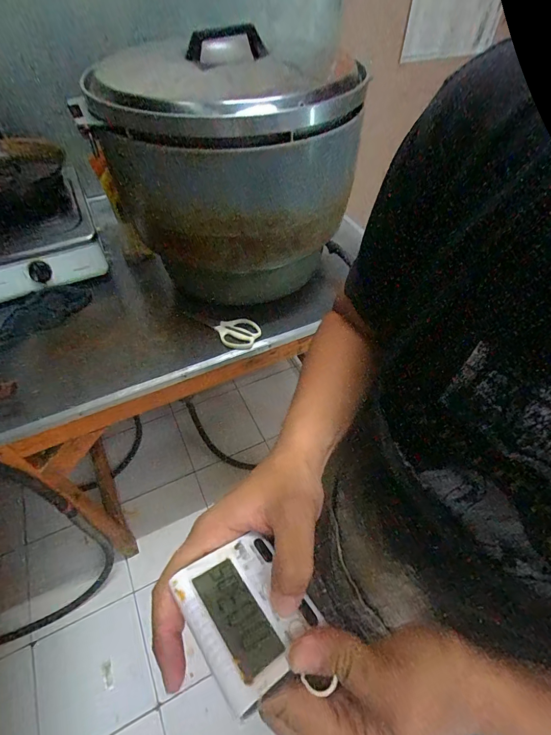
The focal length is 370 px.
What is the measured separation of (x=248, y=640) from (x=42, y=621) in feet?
4.323

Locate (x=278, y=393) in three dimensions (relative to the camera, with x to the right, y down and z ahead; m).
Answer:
(0.011, 0.103, 1.493)

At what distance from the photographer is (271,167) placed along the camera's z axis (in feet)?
1.827

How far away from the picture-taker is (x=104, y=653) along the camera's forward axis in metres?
1.096

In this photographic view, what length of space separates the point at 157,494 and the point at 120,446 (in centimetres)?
22.9

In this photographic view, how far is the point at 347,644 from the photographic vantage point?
0.187 m

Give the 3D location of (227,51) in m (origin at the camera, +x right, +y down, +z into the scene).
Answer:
(-0.085, -0.554, 0.655)

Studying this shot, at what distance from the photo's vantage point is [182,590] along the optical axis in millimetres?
198

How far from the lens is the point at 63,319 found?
80.4 centimetres

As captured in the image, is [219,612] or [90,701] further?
[90,701]

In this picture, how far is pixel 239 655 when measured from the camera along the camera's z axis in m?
0.180

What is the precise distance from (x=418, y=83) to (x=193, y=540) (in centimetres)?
183.8

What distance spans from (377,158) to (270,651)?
171.1 centimetres

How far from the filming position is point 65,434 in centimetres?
68.6

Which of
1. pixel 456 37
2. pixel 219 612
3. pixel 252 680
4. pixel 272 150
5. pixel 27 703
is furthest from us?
pixel 456 37

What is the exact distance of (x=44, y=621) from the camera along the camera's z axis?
44.18 inches

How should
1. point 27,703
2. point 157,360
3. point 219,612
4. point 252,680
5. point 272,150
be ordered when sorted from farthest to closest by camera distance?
point 27,703 > point 157,360 > point 272,150 > point 219,612 > point 252,680

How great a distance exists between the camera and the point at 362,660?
0.603 ft

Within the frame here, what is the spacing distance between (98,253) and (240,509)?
2.672 feet

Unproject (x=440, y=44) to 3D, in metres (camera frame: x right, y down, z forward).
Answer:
(0.608, -1.188, 1.375)

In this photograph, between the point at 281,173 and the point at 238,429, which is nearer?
the point at 281,173

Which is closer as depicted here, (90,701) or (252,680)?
(252,680)

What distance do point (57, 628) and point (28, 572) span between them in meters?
0.195
